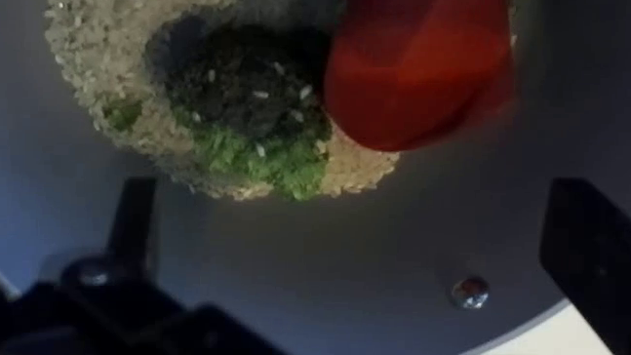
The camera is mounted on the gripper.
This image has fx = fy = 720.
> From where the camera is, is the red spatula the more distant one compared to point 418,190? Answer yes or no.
No.
